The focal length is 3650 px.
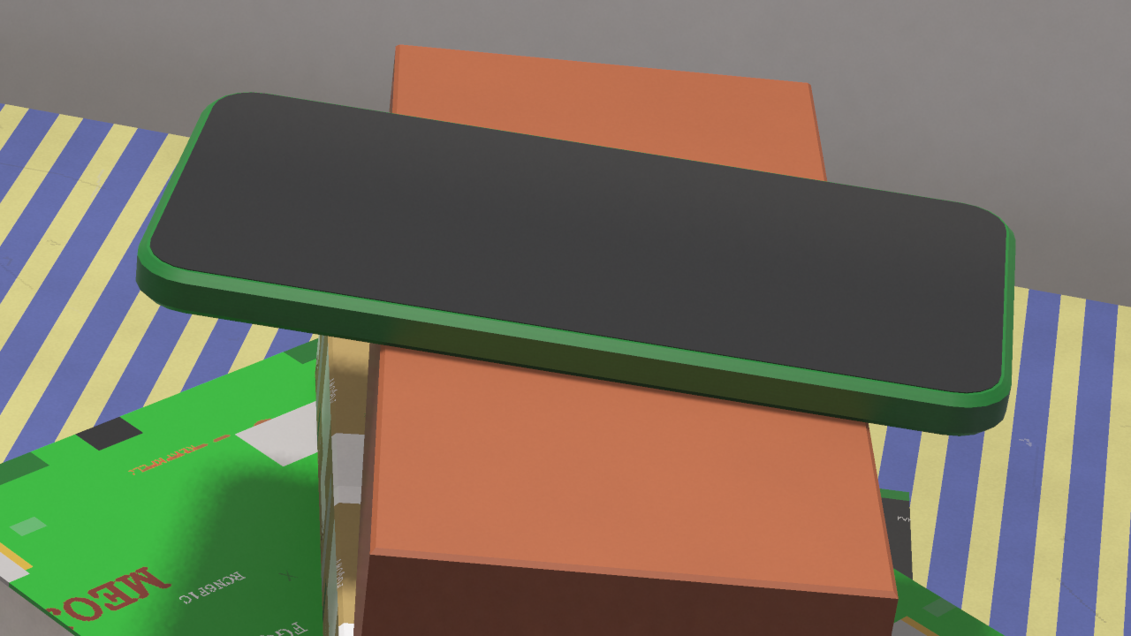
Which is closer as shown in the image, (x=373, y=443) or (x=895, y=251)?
(x=373, y=443)

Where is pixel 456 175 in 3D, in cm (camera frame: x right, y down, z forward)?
(-1.9, -2.5, 64.5)

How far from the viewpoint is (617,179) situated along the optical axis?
2.133 feet

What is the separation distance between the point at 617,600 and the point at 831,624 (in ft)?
0.110

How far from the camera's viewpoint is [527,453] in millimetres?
583

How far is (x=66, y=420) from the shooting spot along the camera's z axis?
2.826 feet

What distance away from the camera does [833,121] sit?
0.993 meters

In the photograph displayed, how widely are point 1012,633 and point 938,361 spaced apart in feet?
0.769

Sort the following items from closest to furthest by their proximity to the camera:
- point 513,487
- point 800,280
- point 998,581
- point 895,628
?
point 513,487, point 800,280, point 895,628, point 998,581

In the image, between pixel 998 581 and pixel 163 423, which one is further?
pixel 998 581

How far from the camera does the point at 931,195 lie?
0.999m

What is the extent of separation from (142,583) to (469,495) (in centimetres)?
12.3

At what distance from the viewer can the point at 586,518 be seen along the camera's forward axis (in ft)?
1.866

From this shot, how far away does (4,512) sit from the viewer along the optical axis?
2.261 feet

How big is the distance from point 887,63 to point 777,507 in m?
0.420

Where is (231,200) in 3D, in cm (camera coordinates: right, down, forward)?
(-5.7, -2.0, 62.7)

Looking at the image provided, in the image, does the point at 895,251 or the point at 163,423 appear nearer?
the point at 895,251

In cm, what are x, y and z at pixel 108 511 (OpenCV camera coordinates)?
(-8.7, 3.7, 69.3)

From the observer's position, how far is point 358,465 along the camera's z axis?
2.188 ft

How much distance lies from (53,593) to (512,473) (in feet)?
0.418

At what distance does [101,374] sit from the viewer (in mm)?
881

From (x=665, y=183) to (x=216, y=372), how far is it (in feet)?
0.855

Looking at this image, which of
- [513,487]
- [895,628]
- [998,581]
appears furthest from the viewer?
[998,581]
